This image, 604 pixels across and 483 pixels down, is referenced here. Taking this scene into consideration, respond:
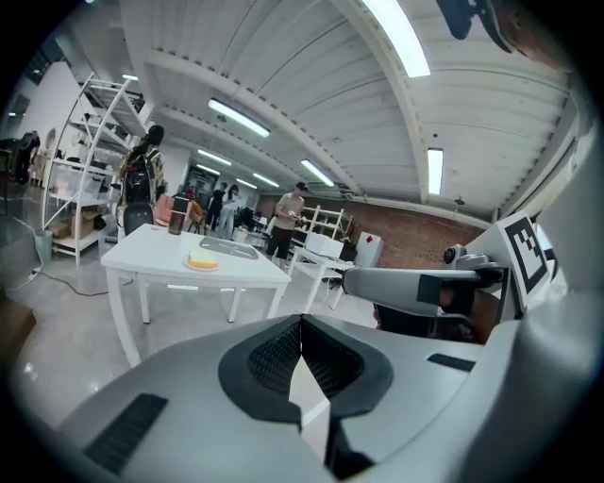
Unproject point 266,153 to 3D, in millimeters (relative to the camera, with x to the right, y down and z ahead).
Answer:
(-1069, -2757, 3932)

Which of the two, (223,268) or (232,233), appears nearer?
(223,268)

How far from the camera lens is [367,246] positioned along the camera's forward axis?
3325 mm

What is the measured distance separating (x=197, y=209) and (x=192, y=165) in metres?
4.167

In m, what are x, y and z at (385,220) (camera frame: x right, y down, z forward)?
(2.376, -0.620, 3.660)

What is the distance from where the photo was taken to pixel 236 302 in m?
1.158

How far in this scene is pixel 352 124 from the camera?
1.908m

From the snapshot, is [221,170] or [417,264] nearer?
[417,264]

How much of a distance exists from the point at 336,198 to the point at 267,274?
15.425 ft

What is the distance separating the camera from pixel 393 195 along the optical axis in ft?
12.091

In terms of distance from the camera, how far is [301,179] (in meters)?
5.061

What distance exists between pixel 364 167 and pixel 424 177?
1.383m

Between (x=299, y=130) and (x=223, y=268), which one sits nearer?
(x=223, y=268)

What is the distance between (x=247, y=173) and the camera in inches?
218.86

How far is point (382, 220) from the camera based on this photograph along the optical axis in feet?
12.195

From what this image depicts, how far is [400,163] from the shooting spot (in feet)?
7.586

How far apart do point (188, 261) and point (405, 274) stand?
2.122 feet

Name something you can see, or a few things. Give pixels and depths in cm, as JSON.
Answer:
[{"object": "bread", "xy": [200, 259], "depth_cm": 49.2}]
